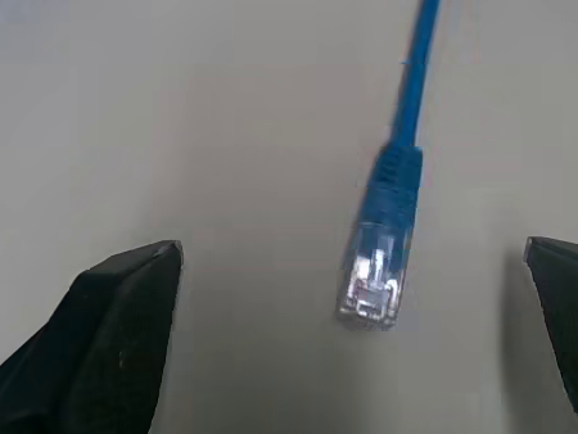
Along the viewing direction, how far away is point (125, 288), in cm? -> 8 centimeters
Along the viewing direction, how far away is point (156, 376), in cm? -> 9 centimeters
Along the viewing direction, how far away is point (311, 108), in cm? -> 13 centimeters
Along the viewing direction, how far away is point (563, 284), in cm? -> 9 centimeters
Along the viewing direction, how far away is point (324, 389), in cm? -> 11 centimeters
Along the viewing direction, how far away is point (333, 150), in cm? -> 13 centimeters
